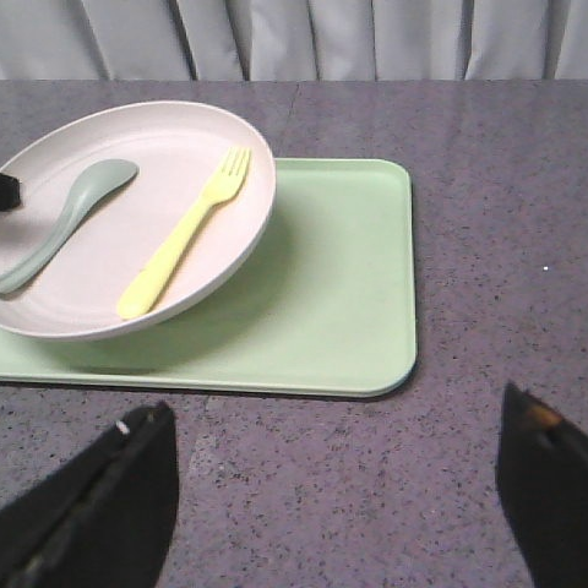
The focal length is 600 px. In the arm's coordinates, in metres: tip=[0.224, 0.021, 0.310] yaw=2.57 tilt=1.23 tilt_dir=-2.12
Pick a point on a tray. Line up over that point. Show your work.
Tray: at (327, 306)
Going straight down, the gripper lands: below the image
Error right in the image: about -0.015 m
Error up in the image: about 0.245 m
Image right, in the arm's axes = (cos(yaw), sin(yaw)) = (cos(2.57), sin(2.57)) = (-0.841, 0.541)
Image up, in the arm's axes = (-sin(yaw), cos(yaw)) = (-0.541, -0.841)
Move = error right * image right + error up * image up = -0.015 * (-0.841, 0.541) + 0.245 * (-0.541, -0.841) = (-0.120, -0.214) m
New position = tip + move = (0.224, 0.021) + (-0.120, -0.214) = (0.104, -0.193) m
Length of the move = sqrt((-0.120)^2 + (-0.214)^2) = 0.245 m
Lined up already (within 0.02 m)? 0.245 >= 0.02, so no
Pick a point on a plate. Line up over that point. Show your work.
Plate: at (118, 214)
Going straight down, the gripper lands: below the image
Error right in the image: about -0.179 m
Error up in the image: about 0.333 m
Image right, in the arm's axes = (cos(yaw), sin(yaw)) = (cos(2.57), sin(2.57)) = (-0.841, 0.541)
Image up, in the arm's axes = (-sin(yaw), cos(yaw)) = (-0.541, -0.841)
Move = error right * image right + error up * image up = -0.179 * (-0.841, 0.541) + 0.333 * (-0.541, -0.841) = (-0.030, -0.377) m
New position = tip + move = (0.224, 0.021) + (-0.030, -0.377) = (0.194, -0.356) m
Length of the move = sqrt((-0.030)^2 + (-0.377)^2) = 0.378 m
Lined up already (within 0.02 m)? 0.378 >= 0.02, so no
